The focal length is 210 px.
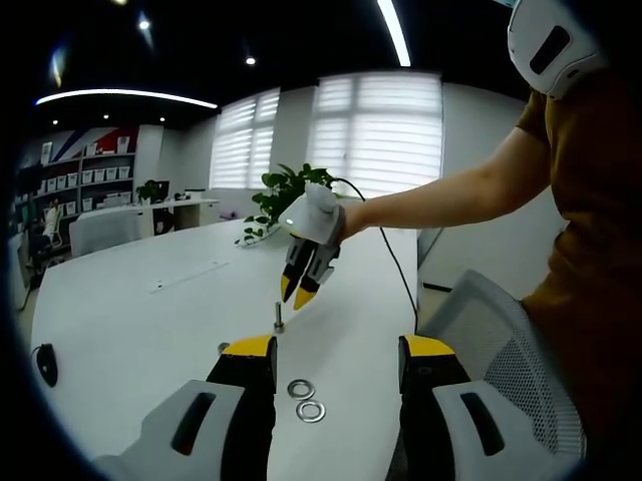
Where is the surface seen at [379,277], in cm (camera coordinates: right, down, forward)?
(15.5, 9.8, 65.3)

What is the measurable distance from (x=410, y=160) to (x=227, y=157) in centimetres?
321.9

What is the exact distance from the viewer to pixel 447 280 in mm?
2169

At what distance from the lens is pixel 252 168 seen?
323.3cm

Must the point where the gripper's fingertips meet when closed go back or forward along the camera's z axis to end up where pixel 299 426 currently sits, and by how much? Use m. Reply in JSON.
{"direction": "forward", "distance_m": 0.061}

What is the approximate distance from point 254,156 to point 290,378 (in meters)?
3.584

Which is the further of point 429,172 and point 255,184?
point 255,184

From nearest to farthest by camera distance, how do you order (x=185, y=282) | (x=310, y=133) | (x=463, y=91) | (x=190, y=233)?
(x=185, y=282)
(x=190, y=233)
(x=463, y=91)
(x=310, y=133)

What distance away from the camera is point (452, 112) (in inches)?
71.18

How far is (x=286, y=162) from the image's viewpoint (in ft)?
9.324

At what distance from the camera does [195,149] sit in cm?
375.1

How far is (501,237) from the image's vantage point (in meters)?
1.810

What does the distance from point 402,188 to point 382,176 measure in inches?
10.99

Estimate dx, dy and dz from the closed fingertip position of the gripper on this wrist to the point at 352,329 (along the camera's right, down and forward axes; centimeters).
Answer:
(3.9, 10.1, 26.9)

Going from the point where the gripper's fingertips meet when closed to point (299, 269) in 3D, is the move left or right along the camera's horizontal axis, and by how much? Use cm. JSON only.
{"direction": "left", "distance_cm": 5.6}

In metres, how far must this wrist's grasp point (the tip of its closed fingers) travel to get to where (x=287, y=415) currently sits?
0.172

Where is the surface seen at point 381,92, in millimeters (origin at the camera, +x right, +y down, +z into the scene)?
(652, -1962, 2139)

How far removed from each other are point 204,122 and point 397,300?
16.878 feet

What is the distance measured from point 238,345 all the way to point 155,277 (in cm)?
58.0

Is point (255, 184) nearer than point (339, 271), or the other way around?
point (339, 271)

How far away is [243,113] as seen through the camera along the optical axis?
3.133m

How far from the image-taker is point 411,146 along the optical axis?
2.160 meters

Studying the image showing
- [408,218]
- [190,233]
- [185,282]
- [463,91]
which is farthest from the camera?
[463,91]

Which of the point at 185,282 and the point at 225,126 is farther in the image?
the point at 225,126

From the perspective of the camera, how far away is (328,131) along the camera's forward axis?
2532 millimetres

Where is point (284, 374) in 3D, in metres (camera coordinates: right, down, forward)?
(-0.066, 0.183, 0.258)

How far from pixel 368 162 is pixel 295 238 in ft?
7.720
